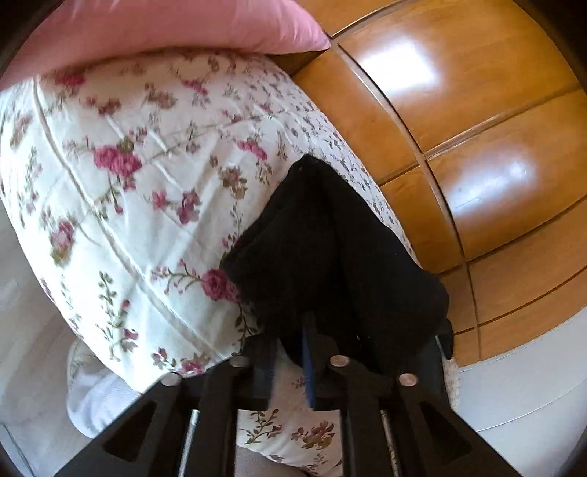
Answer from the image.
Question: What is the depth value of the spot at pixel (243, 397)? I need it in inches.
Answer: 2.4 inches

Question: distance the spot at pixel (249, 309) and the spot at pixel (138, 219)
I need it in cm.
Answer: 7.5 centimeters

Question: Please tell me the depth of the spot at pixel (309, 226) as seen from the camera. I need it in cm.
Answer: 16.6 centimeters

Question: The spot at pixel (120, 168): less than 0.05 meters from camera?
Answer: No

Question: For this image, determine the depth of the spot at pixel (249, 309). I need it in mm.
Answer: 119 millimeters

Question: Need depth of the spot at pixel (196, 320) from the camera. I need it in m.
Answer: 0.095 meters

